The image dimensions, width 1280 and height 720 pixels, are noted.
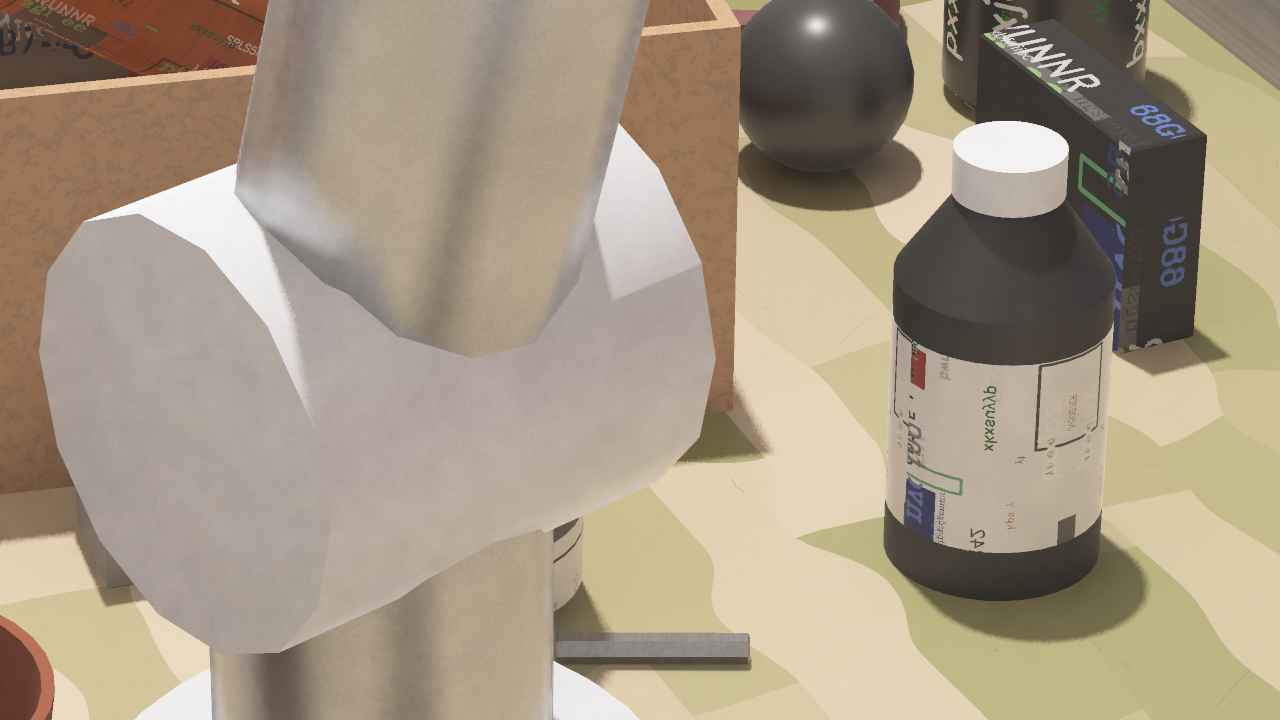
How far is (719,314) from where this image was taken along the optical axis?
1480mm

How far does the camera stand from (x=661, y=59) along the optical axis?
1437mm

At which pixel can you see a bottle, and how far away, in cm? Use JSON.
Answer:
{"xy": [999, 378], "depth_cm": 137.5}

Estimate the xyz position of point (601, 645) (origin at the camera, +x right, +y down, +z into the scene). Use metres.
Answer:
(-0.010, 0.074, 1.375)

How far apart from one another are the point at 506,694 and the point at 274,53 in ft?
0.574

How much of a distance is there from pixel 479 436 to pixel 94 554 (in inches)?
10.84

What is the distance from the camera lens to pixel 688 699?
136.5cm

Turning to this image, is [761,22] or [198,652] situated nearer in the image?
[198,652]

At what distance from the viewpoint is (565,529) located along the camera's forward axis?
138.2cm

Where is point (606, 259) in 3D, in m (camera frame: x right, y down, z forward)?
(-0.008, -0.023, 1.192)

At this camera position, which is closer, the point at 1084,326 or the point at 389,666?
the point at 389,666

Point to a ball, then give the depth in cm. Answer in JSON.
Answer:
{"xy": [823, 82], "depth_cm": 159.0}

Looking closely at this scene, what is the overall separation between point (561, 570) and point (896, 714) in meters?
0.097

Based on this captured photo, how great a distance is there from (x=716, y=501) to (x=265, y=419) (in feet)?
1.044

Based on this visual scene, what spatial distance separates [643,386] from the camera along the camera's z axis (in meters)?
1.200

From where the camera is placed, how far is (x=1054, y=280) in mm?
1371

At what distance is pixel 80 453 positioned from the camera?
3.988 feet

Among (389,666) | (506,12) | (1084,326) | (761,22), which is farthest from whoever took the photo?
(761,22)

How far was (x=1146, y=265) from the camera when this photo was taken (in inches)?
59.68
